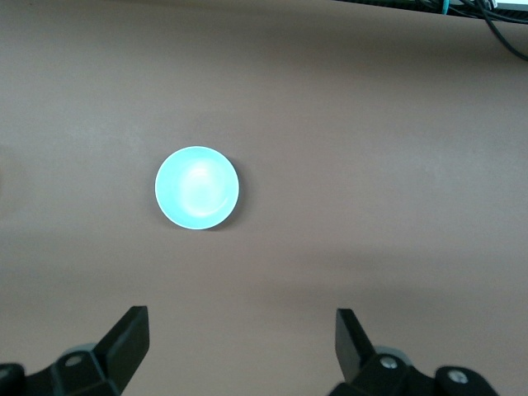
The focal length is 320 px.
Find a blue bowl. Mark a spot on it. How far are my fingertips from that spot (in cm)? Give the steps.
Where the fingertips would meet: at (245, 315), depth ≈ 16.4 cm
Blue bowl: at (196, 181), depth ≈ 49.5 cm
Ahead = object depth - fingertip depth = 49.5 - 16.4 = 33.1 cm
Right of the fingertips ≈ -9.6 cm
Down from the fingertips ≈ -8.8 cm
Straight-line distance = sqrt(ahead^2 + right^2 + down^2) = sqrt(33.1^2 + (-9.6)^2 + (-8.8)^2) = 35.6 cm
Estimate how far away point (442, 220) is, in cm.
51.4
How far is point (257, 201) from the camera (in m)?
0.505
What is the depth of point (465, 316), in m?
0.517
